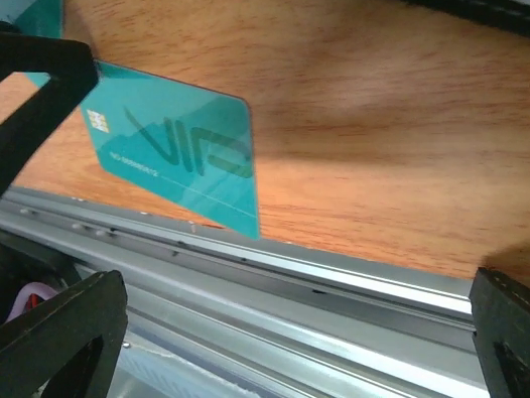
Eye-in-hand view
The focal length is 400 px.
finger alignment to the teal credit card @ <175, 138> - Left by 4.2 centimeters; up by 1.8 centimeters
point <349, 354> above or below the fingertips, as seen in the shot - Below
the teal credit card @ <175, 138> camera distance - 13.4 centimeters
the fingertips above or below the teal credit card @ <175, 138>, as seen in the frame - Below
